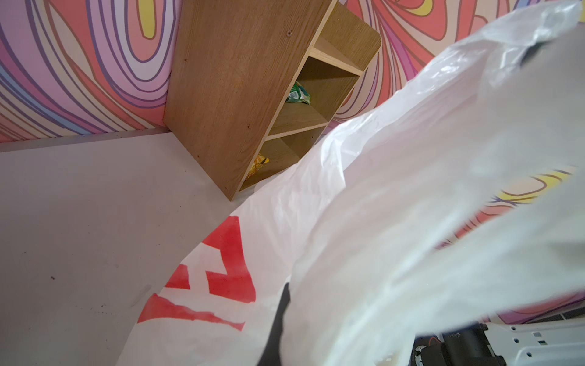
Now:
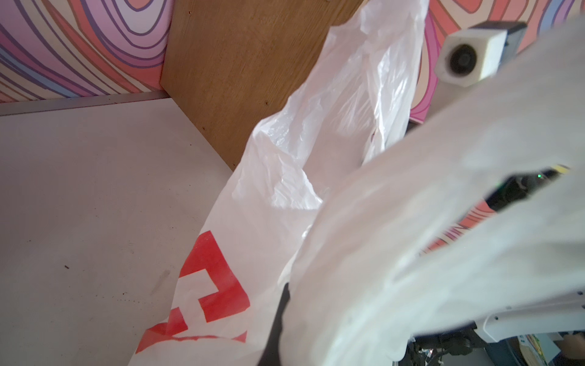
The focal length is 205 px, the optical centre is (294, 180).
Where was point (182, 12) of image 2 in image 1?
[180, 61]
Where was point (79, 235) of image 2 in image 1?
[69, 249]
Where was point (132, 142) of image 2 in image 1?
[132, 169]
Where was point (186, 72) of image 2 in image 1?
[183, 108]
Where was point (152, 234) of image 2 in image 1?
[138, 250]
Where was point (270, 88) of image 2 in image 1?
[250, 113]
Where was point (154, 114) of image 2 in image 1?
[155, 145]
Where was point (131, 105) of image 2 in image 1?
[134, 139]
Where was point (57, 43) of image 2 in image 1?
[76, 91]
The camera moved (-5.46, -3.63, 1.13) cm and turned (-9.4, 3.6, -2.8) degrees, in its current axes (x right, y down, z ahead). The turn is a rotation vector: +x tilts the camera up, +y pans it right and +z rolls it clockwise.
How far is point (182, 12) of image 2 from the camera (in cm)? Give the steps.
In image 1: (180, 61)
Lens distortion: small, but non-square pixels can throw off triangulation
Depth ≈ 35.0 cm
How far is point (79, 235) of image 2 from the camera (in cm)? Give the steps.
In image 1: (69, 249)
Lens distortion: small
Without the rotation = (69, 249) rotated by (9.4, -3.6, 2.8) degrees = (46, 205)
Parallax in x = 46 - 79 = -33 px
Pixels from centre = 46 - 294 = -248 px
Depth = (focal length * move right - pixels from centre * move ahead) / parallax = (205 * (-5.46) - (-248) * 1.13) / (-33) = (-1119.3 - (-280.24)) / (-33) = -839.06 / (-33) = 25.4 cm
